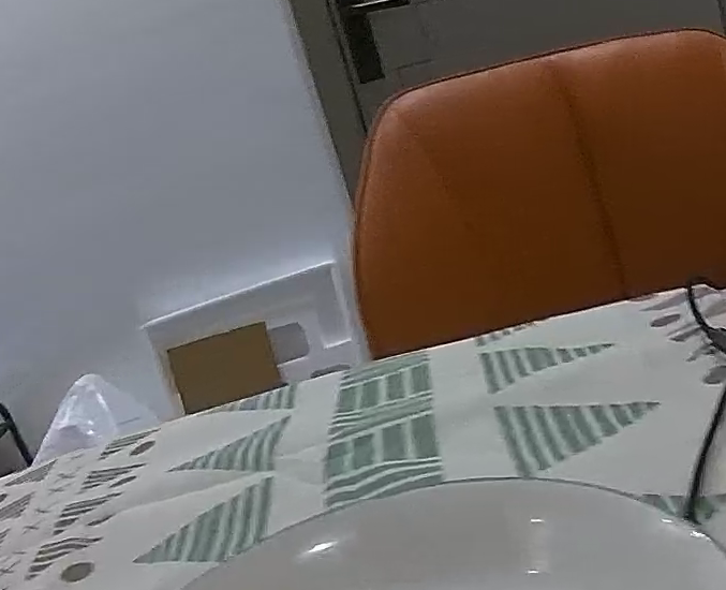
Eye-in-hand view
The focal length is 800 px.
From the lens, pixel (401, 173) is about 689 mm away.
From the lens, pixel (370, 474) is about 356 mm away.
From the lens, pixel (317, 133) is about 1637 mm away.
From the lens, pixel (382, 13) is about 1553 mm away.
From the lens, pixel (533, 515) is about 233 mm away.
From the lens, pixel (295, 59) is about 1599 mm away.
